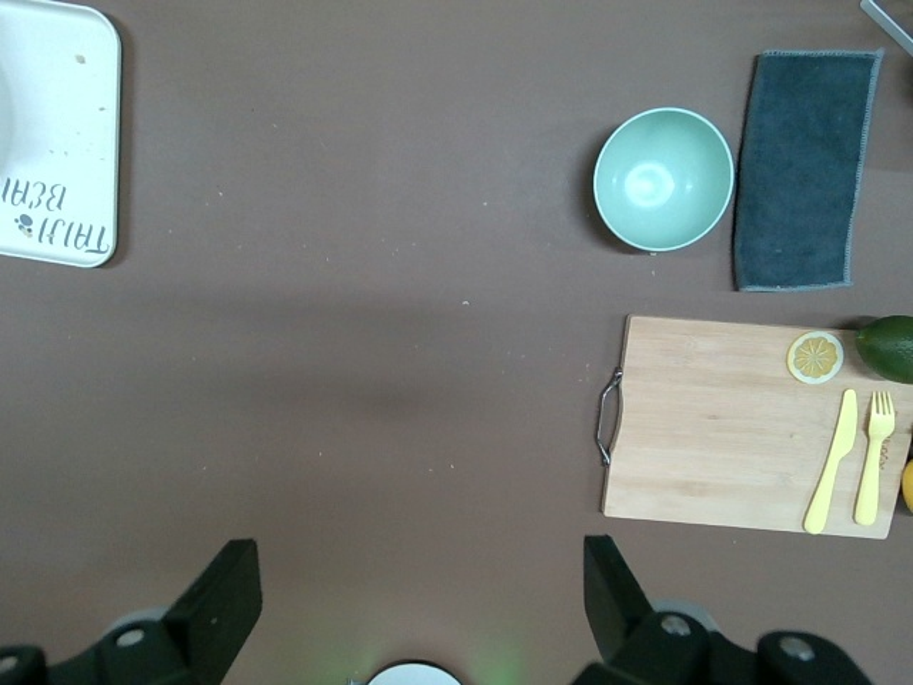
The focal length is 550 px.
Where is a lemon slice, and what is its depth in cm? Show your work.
Position in the image: (816, 353)
Edge pixels: (788, 357), (843, 357)
Apparent size = 843 − 788 = 55 px
Actual size ≈ 5.9 cm
Depth = focal length × actual size ÷ apparent size = 550 × 5.9 ÷ 55 = 59.0 cm
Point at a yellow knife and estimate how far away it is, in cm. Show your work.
Position in the image: (845, 435)
Edge pixels: (812, 533), (855, 397)
Apparent size = √((855 − 812)² + (533 − 397)²) = 143 px
Actual size ≈ 16.3 cm
Depth = focal length × actual size ÷ apparent size = 550 × 16.3 ÷ 143 = 62.7 cm
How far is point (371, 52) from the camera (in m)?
0.565
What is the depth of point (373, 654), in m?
0.701
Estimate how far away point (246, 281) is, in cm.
61.6
